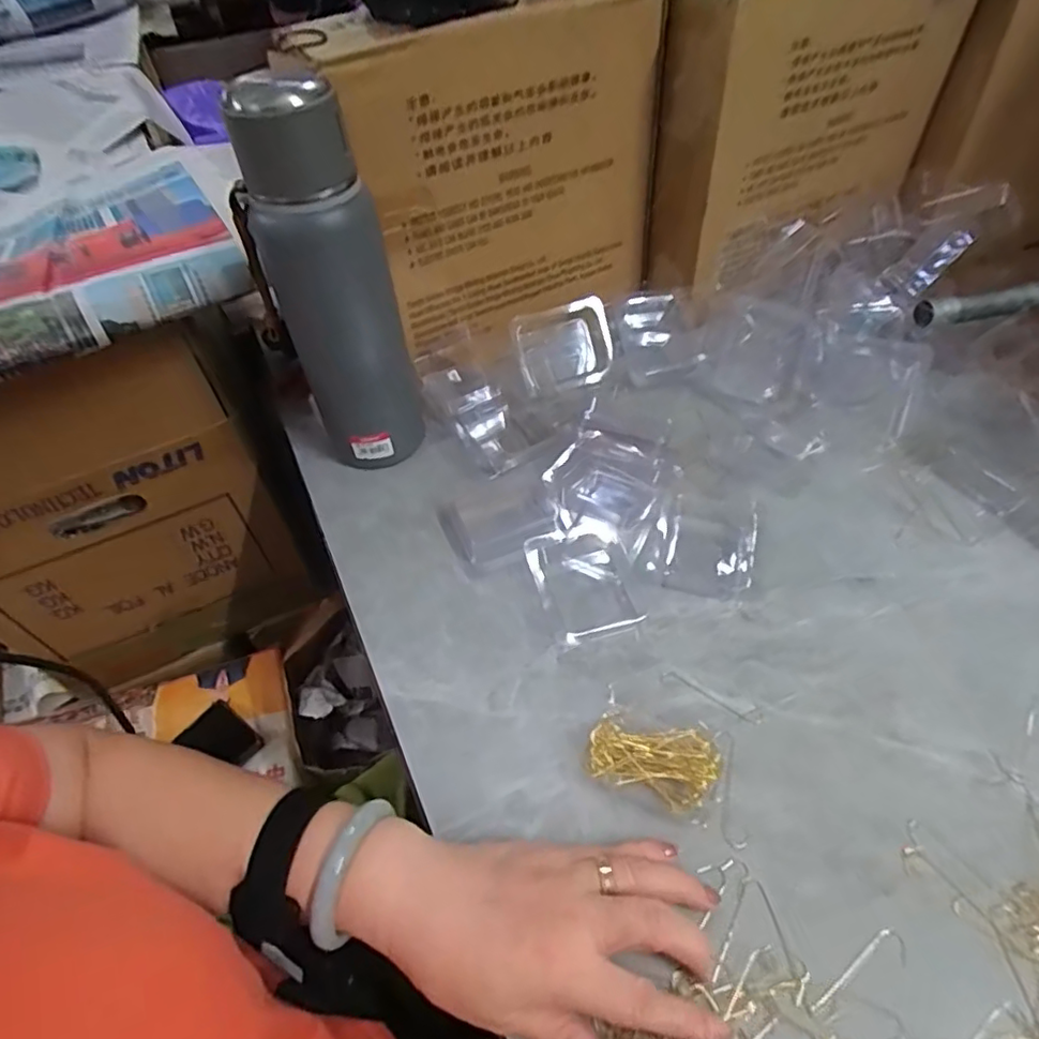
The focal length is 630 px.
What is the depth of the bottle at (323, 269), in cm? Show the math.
Edge pixels: (267, 71), (384, 467)
Actual size ≈ 29.6 cm
Apparent size = √((384 − 267)² + (467 − 71)²) = 413 px
Distance from the camera = focal length × actual size / apparent size = 630 × 29.6 / 413 = 45.2 cm
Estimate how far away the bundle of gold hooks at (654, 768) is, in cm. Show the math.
Edge pixels: (591, 731), (717, 783)
Actual size ≈ 7.8 cm
Apparent size = √((717 − 591)² + (783 − 731)²) = 136 px
Distance from the camera = focal length × actual size / apparent size = 630 × 7.8 / 136 = 36.1 cm
